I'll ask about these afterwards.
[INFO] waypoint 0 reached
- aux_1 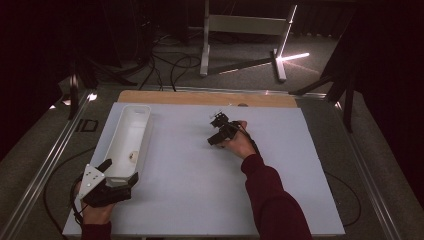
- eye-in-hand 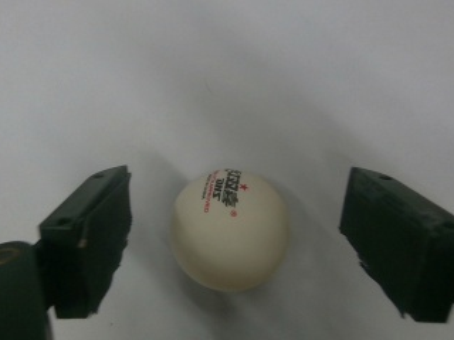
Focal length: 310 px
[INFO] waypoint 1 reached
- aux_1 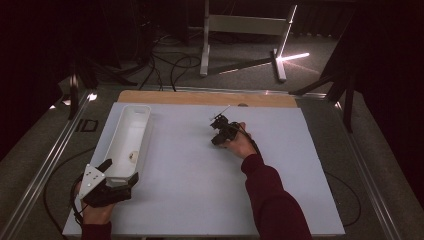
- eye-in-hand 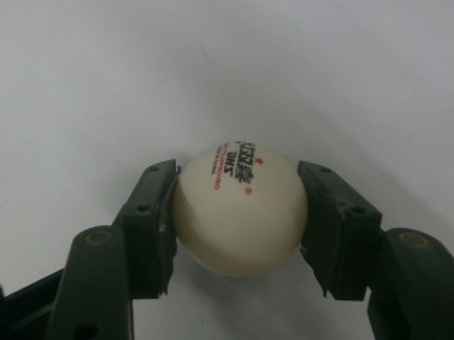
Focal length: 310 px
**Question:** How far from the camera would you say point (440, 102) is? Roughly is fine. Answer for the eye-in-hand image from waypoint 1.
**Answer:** 5 inches.

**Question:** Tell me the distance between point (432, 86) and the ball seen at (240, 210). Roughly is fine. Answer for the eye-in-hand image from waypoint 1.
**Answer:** 4 inches.

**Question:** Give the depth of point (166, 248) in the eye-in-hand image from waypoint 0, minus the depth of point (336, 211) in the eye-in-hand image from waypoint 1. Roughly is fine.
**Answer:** 2 inches.

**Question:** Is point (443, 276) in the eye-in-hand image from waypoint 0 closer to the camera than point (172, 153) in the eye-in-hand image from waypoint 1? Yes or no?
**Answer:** Yes.

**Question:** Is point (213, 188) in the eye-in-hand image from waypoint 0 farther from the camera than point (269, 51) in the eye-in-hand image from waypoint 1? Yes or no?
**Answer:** No.

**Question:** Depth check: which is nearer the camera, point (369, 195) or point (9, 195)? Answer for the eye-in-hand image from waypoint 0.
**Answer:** Point (369, 195).

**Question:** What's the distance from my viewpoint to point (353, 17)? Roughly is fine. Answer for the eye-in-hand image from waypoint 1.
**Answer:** 5 inches.

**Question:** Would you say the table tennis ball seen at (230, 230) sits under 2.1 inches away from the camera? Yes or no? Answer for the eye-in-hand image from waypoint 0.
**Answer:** No.

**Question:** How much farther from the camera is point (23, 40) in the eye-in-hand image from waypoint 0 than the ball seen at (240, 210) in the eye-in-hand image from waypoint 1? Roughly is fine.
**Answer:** 3 inches.

